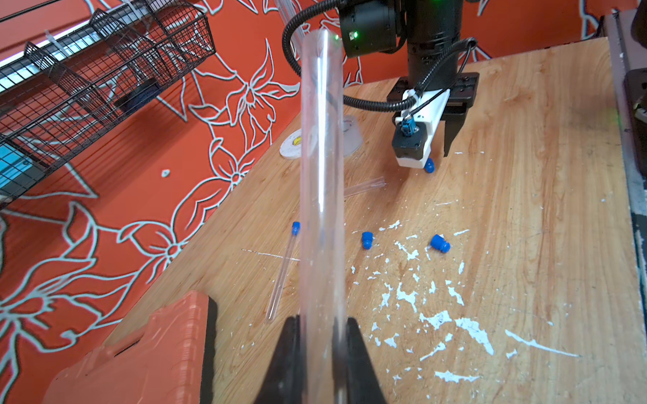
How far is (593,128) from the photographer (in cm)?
31.7

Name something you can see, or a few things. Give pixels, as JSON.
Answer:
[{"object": "held tube", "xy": [322, 172]}]

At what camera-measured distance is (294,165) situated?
603mm

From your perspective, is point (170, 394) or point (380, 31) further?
point (170, 394)

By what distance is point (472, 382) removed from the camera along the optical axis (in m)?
0.222

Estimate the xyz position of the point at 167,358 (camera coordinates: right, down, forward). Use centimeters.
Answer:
(-20.2, 18.9, 32.6)

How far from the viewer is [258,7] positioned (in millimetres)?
701

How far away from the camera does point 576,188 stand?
0.920ft

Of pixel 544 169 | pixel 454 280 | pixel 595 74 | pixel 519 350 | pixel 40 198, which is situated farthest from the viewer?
pixel 40 198

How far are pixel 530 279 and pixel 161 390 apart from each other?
0.427 meters

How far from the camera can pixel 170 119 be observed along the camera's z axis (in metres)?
0.568

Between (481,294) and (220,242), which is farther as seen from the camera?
(220,242)

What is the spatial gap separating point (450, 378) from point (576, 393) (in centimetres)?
8.9

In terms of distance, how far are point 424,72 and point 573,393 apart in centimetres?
29.7

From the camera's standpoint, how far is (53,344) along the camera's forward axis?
18.55 inches

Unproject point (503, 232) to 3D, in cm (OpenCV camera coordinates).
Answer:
(21.4, 3.4, 28.8)

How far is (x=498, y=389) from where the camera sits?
0.697 ft

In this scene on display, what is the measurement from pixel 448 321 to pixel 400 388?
0.079 metres
